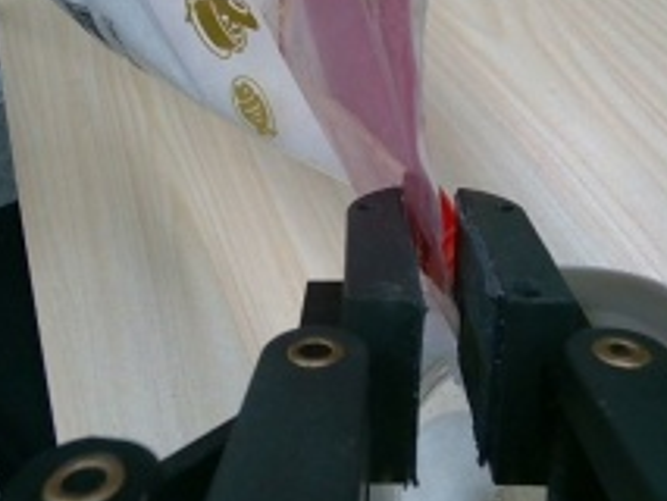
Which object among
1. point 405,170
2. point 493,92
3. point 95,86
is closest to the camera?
point 405,170

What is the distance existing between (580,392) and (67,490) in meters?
0.048

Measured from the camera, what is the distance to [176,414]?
9.96 inches

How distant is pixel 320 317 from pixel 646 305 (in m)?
0.070

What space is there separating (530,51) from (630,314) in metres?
0.214

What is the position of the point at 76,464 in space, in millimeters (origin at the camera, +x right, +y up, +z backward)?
(-22, -19, -62)

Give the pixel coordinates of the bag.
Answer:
[242, 1]

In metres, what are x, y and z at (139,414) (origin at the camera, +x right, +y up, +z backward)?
(-0.070, -0.059, -0.256)

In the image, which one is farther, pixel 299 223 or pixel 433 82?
pixel 433 82

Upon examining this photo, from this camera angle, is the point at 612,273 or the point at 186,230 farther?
the point at 186,230

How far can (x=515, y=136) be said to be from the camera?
0.286 m

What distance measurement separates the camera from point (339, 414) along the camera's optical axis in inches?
2.50

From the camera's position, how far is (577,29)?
1.019 ft

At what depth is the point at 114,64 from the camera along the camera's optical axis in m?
0.359

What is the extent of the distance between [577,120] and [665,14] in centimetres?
7.9

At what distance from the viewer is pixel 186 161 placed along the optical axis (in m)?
0.315

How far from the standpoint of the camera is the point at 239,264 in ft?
0.921

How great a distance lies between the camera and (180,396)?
10.10 inches
